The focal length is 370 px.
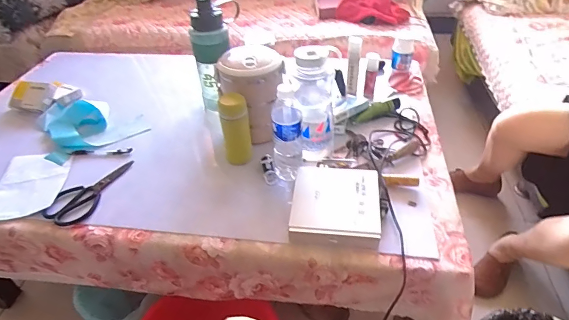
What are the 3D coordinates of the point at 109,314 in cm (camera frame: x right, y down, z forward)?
(-46.6, 41.2, 99.6)

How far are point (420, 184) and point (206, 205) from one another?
0.442m

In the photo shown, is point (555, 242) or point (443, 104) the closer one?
point (555, 242)

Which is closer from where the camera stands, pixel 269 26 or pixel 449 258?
pixel 449 258

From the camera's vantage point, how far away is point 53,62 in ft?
4.516

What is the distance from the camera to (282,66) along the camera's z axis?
0.841 metres

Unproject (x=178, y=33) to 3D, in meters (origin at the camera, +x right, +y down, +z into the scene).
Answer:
(-0.455, -0.541, 1.603)

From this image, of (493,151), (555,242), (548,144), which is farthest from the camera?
(493,151)

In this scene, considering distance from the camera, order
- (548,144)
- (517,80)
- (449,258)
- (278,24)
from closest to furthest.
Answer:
(449,258), (548,144), (517,80), (278,24)

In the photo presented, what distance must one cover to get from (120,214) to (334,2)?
1.303 meters

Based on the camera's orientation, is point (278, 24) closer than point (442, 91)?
Yes

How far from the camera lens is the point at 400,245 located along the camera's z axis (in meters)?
0.664

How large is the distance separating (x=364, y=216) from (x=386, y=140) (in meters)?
0.289

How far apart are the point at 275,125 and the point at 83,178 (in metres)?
0.483

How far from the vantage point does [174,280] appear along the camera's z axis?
29.81 inches

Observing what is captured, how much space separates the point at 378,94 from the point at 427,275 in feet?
1.980

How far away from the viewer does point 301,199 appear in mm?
713

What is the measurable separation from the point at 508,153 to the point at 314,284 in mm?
737

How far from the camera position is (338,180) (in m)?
0.749

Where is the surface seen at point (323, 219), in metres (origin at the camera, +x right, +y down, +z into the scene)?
(0.071, 0.108, 0.676)

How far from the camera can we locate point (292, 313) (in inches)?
39.88

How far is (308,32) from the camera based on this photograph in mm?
1551

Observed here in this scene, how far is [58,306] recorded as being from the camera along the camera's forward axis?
1165 millimetres
